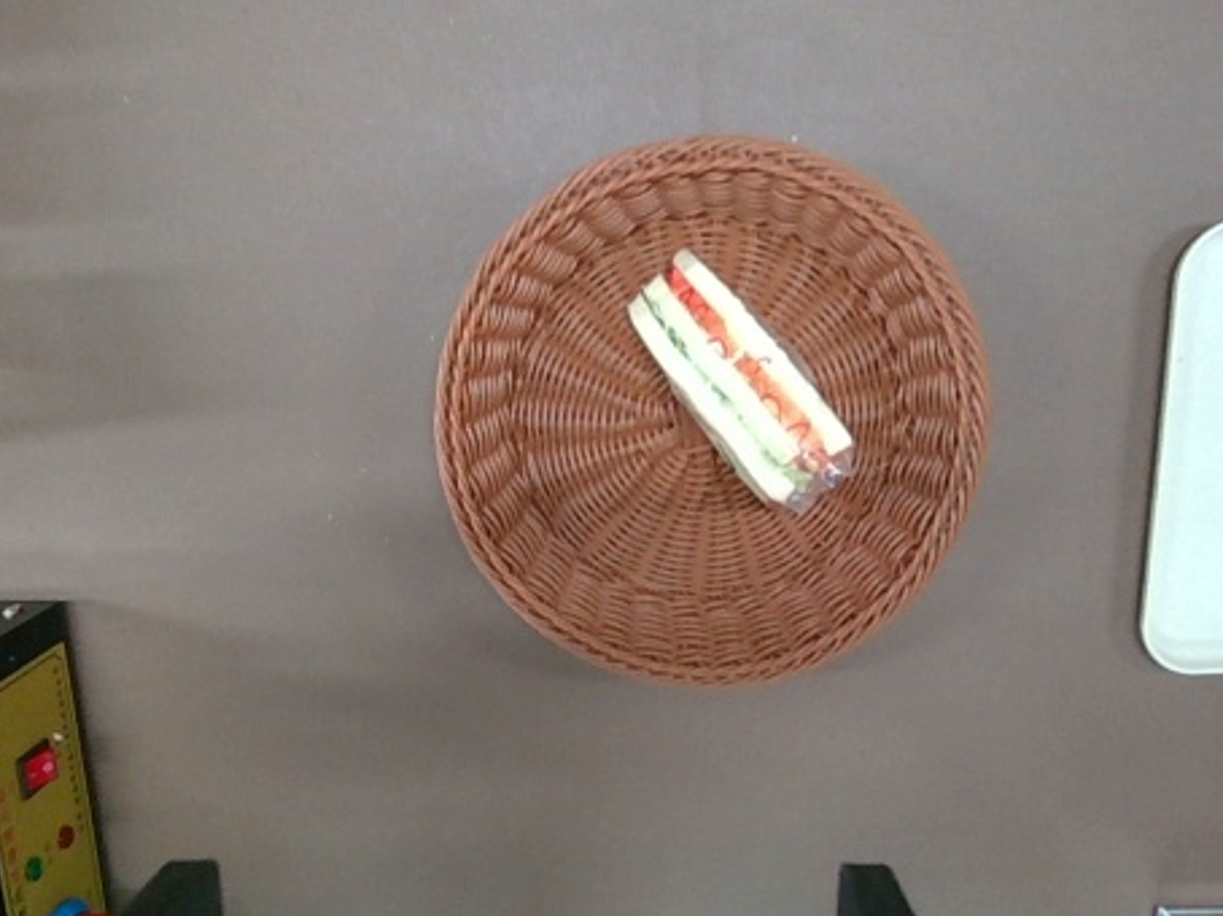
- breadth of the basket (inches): 11.4
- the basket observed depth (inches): 24.1
